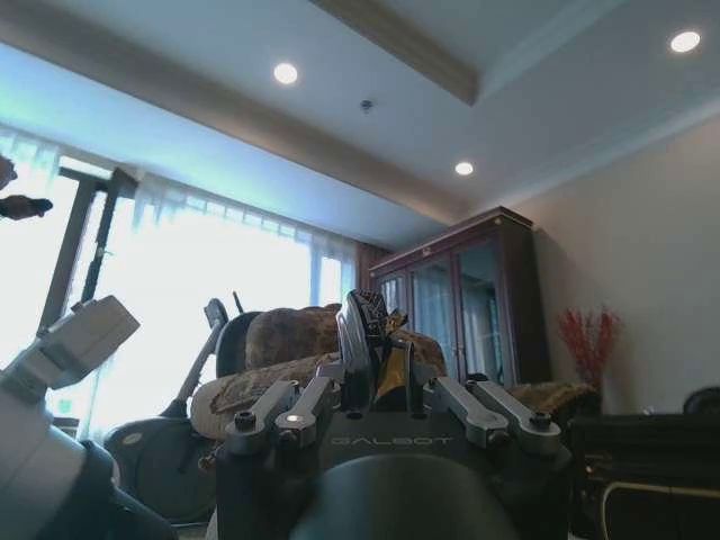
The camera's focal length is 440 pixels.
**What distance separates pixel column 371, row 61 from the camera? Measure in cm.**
257.8 cm.

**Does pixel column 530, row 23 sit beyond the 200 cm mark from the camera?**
yes

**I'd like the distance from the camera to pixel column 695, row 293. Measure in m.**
It's roughly 2.492 m from the lens.

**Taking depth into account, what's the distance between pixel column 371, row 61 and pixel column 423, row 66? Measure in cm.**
The distance is about 32.6 cm.

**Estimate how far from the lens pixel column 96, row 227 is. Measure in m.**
Around 3.256 m.

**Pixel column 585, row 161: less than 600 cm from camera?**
yes

